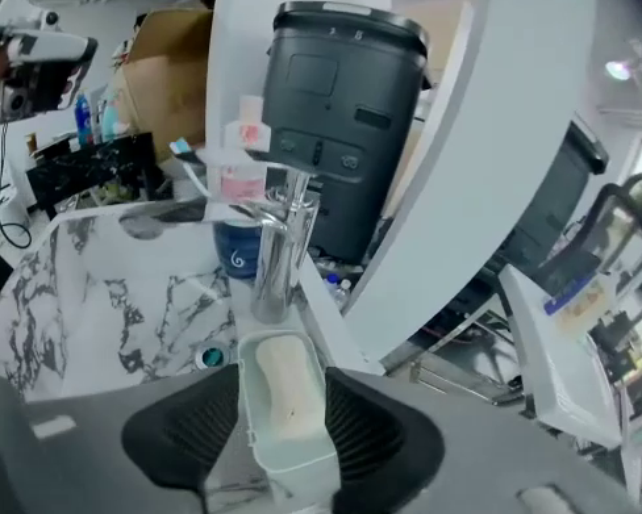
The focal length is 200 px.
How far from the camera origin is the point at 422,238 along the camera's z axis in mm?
428

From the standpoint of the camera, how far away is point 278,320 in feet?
0.729

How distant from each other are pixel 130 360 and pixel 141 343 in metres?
0.035

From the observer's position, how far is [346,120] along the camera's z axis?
1.902 feet

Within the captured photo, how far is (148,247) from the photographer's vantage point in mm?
292

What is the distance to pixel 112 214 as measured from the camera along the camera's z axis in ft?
0.727

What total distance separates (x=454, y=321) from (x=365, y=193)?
0.729 metres

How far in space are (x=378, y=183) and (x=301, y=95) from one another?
392mm

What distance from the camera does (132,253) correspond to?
0.912 ft

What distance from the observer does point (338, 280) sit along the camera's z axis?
2.816ft

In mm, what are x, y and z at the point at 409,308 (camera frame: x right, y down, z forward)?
(251, 139, 536)

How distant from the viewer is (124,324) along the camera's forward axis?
9.25 inches

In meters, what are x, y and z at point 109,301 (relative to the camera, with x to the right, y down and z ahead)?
(-0.403, 0.081, 0.247)

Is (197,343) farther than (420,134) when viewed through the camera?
No

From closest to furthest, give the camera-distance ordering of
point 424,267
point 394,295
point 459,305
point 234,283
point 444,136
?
point 234,283 < point 444,136 < point 424,267 < point 394,295 < point 459,305

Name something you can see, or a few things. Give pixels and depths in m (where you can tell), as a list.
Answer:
- faucet (278,259): 0.177 m
- pink bottle (244,172): 0.238 m
- clear plastic soap dish (303,456)
- blue cup (236,257): 0.224 m
- dark grey machine (346,99): 0.543 m
- drain (211,356): 0.269 m

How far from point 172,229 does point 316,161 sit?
0.529 meters

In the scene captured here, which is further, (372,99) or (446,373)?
(446,373)
